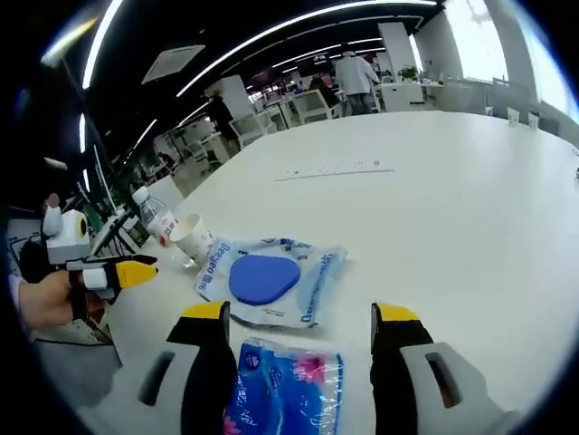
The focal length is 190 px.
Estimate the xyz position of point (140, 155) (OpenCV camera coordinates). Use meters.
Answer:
(-4.594, -1.926, 3.930)

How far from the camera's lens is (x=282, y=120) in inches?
134.04

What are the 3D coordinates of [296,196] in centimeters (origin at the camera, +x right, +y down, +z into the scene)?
(-0.3, -5.1, 38.6)

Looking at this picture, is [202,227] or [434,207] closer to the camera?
[434,207]

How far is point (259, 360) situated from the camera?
0.152m

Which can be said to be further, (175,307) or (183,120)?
(183,120)

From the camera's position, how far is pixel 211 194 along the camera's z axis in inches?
23.30

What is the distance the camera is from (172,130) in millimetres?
4280

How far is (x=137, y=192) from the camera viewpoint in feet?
0.782

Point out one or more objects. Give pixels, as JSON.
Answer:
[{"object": "tissue pack", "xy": [286, 391]}]

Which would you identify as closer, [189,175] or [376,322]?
[376,322]

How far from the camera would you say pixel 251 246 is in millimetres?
294

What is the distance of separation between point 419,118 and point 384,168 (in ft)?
1.545

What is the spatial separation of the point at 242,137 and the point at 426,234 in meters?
2.910

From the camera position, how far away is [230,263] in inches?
11.18

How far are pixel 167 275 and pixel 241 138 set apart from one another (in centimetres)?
274.2

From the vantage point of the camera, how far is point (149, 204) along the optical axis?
0.846 feet

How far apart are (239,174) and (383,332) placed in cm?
65.2
